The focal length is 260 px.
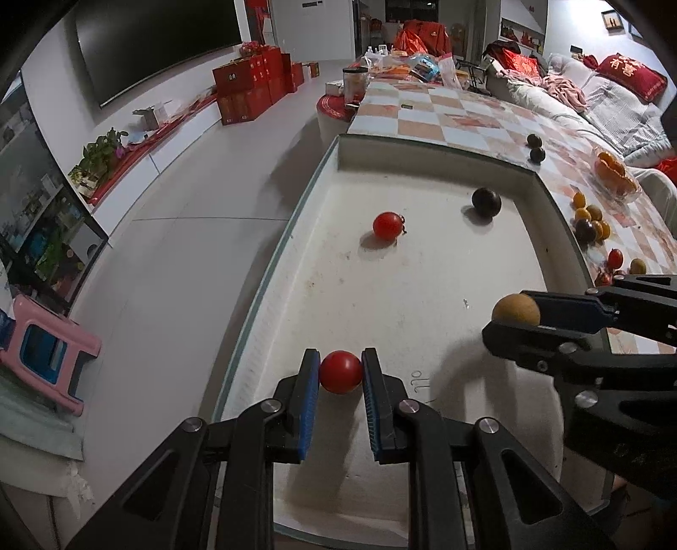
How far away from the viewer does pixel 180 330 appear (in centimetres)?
80.0

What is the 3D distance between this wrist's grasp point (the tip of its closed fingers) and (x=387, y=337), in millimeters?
30

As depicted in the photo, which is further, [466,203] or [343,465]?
[466,203]

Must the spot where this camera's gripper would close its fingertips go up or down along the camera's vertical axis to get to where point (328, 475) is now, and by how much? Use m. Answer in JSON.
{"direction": "down", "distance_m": 0.057}

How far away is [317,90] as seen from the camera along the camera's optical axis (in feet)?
7.023

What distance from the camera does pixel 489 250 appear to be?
177 millimetres

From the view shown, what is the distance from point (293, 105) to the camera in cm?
187.1

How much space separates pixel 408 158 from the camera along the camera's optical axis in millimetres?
227

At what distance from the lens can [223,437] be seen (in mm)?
65

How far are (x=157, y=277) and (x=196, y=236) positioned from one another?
0.259m

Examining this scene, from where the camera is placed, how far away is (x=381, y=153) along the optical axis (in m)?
0.229

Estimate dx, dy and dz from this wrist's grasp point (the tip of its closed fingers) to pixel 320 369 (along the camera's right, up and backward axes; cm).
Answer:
(-0.9, -0.2, 1.7)

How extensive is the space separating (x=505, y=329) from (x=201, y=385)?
84.2cm

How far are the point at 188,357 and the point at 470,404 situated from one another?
0.875 metres

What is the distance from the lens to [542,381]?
0.389 feet

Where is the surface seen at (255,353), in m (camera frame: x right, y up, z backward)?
(-0.044, -0.033, -0.126)

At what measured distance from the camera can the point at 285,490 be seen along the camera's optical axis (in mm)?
100

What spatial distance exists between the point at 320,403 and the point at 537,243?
0.217m

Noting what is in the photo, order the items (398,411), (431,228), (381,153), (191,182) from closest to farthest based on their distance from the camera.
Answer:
(398,411) → (431,228) → (381,153) → (191,182)

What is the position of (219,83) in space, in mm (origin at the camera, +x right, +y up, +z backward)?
(-991, 1681, -1456)

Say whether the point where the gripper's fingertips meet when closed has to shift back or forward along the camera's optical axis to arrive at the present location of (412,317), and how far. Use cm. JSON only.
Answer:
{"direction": "forward", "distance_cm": 1.9}

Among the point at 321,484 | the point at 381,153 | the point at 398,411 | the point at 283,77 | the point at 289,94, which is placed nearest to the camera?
the point at 398,411

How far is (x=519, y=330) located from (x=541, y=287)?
10.1cm

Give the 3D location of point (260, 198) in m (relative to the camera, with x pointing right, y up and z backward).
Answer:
(-0.380, 0.430, -1.141)

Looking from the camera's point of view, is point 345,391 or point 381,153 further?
point 381,153

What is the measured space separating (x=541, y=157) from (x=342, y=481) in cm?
43.7

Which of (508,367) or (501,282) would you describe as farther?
(501,282)
